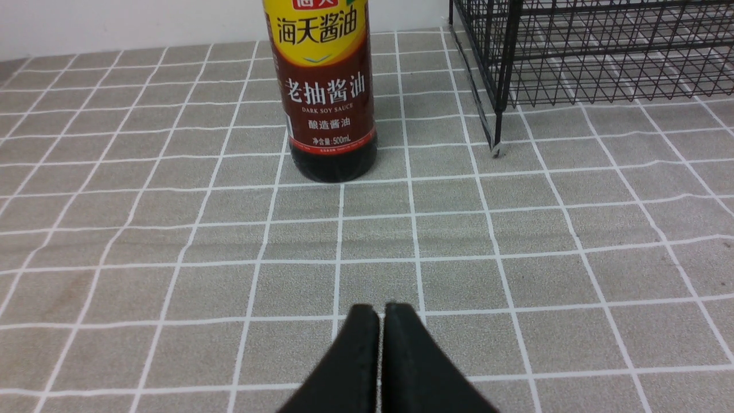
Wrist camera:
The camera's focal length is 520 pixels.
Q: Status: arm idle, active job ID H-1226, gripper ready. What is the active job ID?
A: The active job ID is H-1226.
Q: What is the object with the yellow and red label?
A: It is a bottle of dark soy sauce.
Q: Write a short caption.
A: A soy sauce bottle stands on a grey tiled surface near a black wire mesh rack.
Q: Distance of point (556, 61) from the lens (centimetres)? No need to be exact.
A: 49 cm
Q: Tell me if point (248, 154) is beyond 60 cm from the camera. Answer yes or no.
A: No
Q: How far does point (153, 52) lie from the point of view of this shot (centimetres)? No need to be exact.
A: 55 cm
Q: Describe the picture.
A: A gripper's dark tip points over a grey surface of small tiles with pale grout, where a labelled bottle stands near a black wire mesh structure, with both cut off at the top of the view.
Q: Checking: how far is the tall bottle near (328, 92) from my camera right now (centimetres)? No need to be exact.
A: 32 cm
